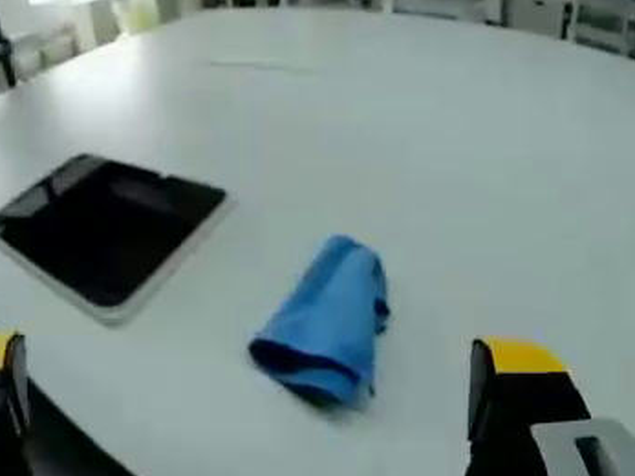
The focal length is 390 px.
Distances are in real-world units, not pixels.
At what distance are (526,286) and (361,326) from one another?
14.3 centimetres

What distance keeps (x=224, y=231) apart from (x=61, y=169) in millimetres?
239

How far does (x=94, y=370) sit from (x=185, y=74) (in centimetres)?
57.4

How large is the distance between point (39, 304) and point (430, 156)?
39.0cm

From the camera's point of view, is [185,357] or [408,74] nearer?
[185,357]

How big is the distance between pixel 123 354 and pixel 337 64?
0.573 m

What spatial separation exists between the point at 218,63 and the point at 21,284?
0.567 m

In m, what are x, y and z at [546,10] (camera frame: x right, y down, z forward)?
(1.835, -1.523, 2.152)

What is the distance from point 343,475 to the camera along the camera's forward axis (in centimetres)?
17.3

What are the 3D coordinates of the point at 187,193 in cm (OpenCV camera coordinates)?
(-11.9, -4.0, 33.8)

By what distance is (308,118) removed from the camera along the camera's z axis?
1.514ft

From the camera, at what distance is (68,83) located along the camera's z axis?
643 mm

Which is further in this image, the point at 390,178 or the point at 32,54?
the point at 32,54

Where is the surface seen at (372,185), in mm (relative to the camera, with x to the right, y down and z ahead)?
(52, -47, 355)

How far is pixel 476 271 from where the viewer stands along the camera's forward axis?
0.899 feet

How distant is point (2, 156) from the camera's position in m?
0.408

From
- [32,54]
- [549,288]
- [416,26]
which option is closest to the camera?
[549,288]

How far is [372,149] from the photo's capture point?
0.403 meters

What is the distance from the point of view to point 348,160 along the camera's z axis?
38.7 cm

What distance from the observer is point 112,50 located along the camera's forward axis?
0.841 metres

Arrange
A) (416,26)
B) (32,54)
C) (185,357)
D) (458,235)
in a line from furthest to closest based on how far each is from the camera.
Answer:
1. (32,54)
2. (416,26)
3. (458,235)
4. (185,357)

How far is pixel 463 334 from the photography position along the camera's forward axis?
0.235 meters

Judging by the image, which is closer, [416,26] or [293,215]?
[293,215]
